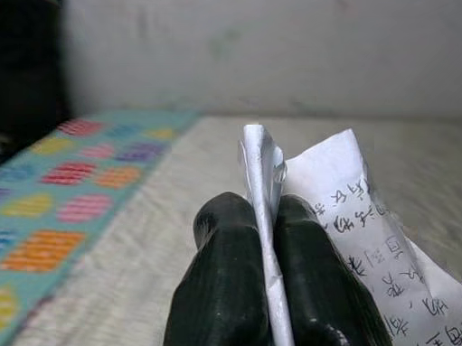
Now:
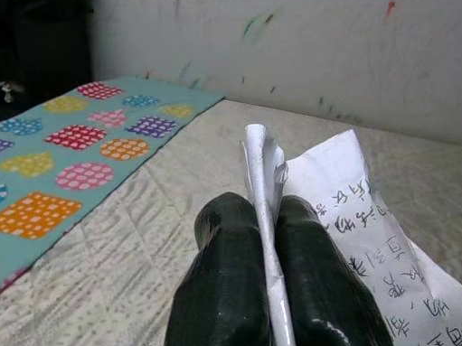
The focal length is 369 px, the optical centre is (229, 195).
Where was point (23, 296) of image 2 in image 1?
[48, 323]
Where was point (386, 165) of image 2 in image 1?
[363, 151]
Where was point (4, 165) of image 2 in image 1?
[4, 211]
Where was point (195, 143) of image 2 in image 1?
[182, 160]
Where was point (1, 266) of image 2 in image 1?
[21, 300]
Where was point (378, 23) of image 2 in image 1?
[332, 23]
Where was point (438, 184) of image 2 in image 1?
[414, 160]
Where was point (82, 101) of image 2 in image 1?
[67, 140]
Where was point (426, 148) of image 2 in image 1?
[398, 130]
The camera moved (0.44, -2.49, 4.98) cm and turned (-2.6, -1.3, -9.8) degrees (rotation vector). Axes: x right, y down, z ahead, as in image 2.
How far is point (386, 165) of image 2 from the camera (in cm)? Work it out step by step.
Match in image 1: (363, 151)
Lens distortion: small
Without the rotation = (363, 151) rotated by (2.6, 1.3, 9.8) degrees = (380, 158)
Shift in y = 158 - 165 = -7 px, too small to triangulate
Estimated depth ≈ 104.5 cm
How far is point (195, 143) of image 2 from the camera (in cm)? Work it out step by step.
Match in image 1: (182, 160)
Lens distortion: small
Without the rotation = (182, 160) rotated by (2.6, 1.3, 9.8) degrees = (198, 136)
Shift in y = 136 - 143 = -7 px, too small to triangulate
Estimated depth ≈ 106.1 cm
